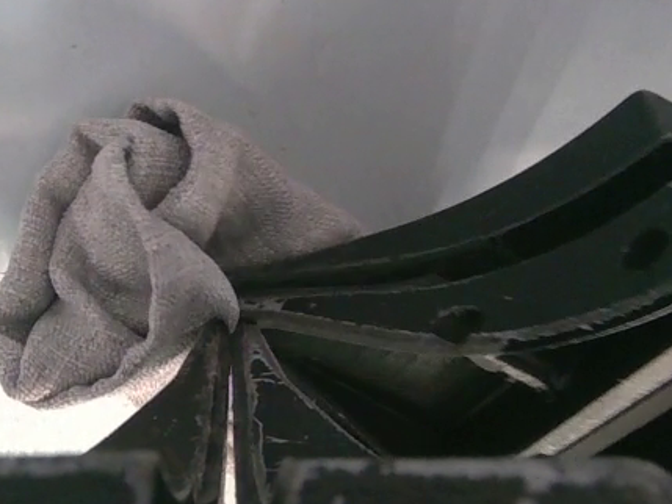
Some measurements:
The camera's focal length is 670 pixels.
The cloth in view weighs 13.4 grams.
Where along the depth axis is point 278,241, counting from the camera? (in centimeters) Leave out the unit. -> 15.4
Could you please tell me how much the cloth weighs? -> The cloth weighs 13.4 grams.
How far back from the lens is point 491,243? (in centimeters) Leave out the unit. -> 13.6
how far point 517,299 from point 491,243
(in centimeters) Leave out the unit. -> 1.9
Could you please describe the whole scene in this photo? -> A bunched-up grey cloth sits against a pale, smooth background. Dark, scuffed gripper fingers reach in from the right and bottom of the view, with their tips meeting at the cloth.
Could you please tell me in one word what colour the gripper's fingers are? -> Black
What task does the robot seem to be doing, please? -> Grasping a piece of fabric
